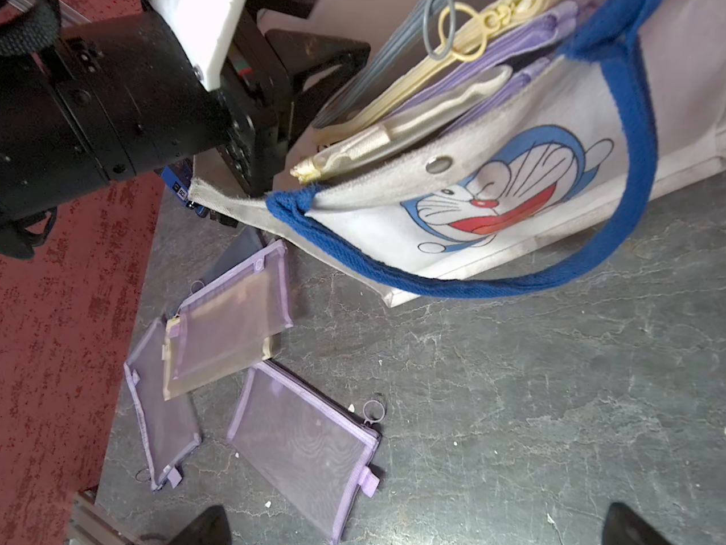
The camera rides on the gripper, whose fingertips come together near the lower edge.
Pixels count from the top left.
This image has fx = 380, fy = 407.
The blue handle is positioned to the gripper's right.
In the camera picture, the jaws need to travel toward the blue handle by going up.
